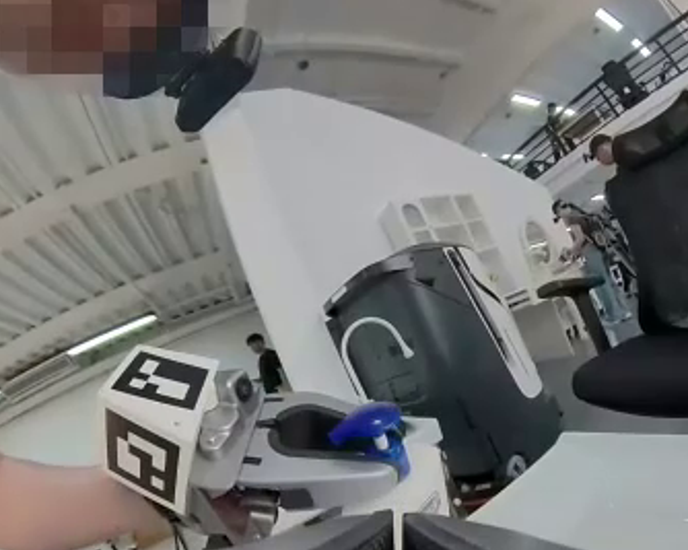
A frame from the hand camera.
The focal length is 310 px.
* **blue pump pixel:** (361,425)
